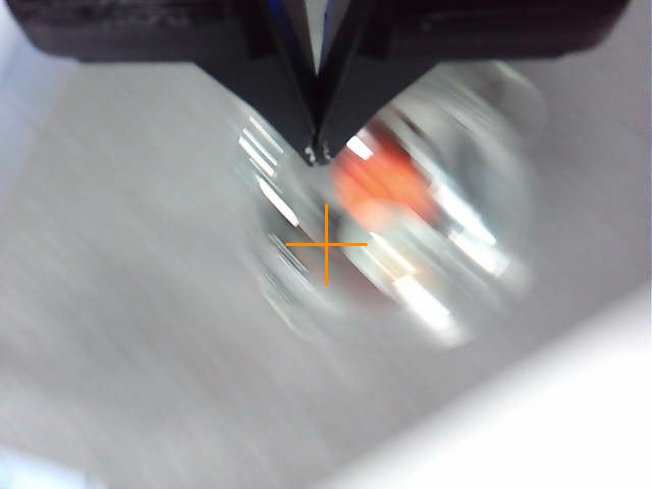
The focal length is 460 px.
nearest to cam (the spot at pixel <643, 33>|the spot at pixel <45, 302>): the spot at pixel <643, 33>
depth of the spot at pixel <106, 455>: 33.7 inches
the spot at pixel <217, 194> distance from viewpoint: 21.5 inches
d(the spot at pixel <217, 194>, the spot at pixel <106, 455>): 24.0 inches
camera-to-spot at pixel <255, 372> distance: 29.6 inches
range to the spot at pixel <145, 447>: 33.4 inches
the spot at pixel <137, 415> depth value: 31.1 inches
